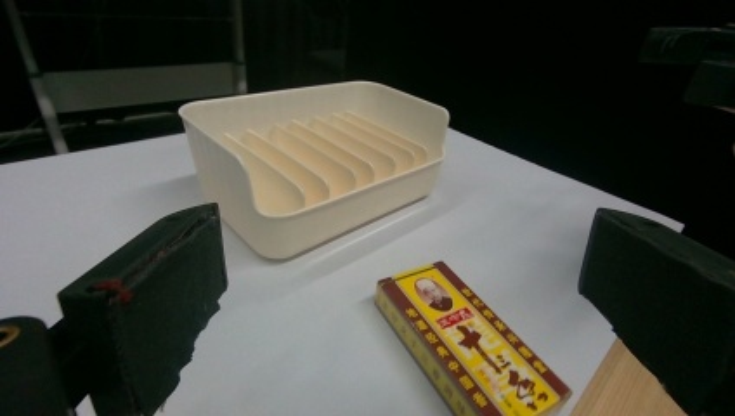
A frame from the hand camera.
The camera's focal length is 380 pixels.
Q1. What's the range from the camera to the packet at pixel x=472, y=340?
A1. 9.1 inches

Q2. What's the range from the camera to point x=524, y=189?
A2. 18.4 inches

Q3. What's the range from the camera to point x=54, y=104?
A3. 56.7 inches

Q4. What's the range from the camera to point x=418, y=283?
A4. 10.6 inches

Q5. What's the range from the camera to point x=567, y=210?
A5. 17.1 inches

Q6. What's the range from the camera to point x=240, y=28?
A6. 66.9 inches

